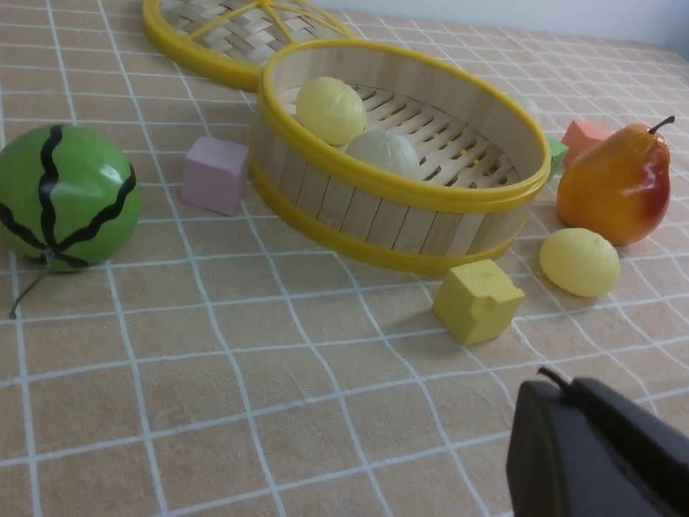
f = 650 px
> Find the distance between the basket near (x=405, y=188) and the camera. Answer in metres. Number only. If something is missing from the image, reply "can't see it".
0.395
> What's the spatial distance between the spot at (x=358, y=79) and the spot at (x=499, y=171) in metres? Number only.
0.150
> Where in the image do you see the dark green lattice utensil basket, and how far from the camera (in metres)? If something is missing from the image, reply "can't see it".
can't see it
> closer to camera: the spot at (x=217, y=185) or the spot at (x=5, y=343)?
spot at (x=5, y=343)
